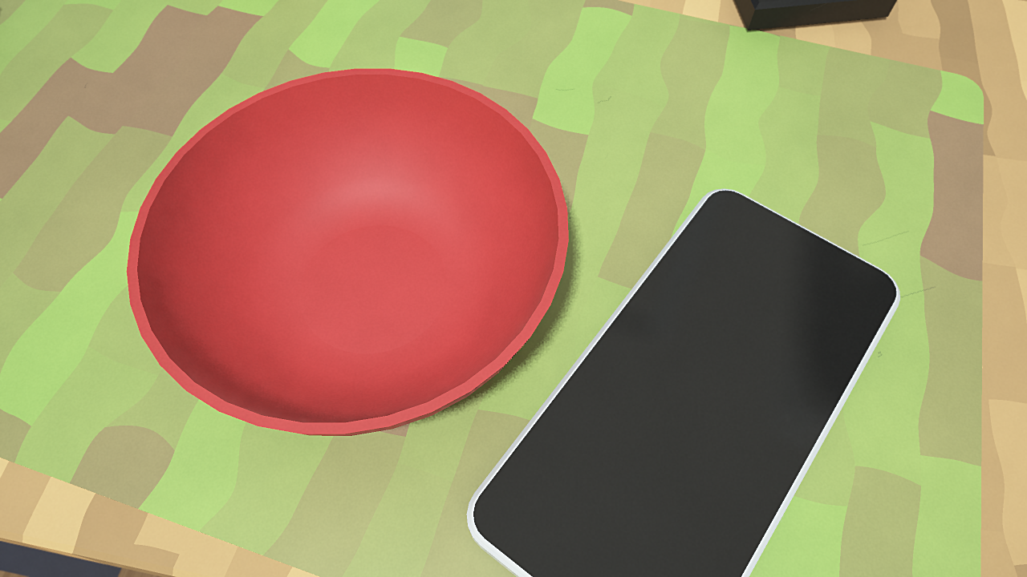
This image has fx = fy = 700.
Could a parallel gripper set to 10 inches close around the bowl? yes
How much distance separates the camera from the phone in inches? No need to be exact. Spell it out. nine inches
Can you measure the bowl at x=347, y=252 to the phone at x=690, y=405 in inches? No need to be exact. Spell it out. five inches
How far off is the bowl from whoever took this picture in inches? No need to be exact. Spell it out. ten inches
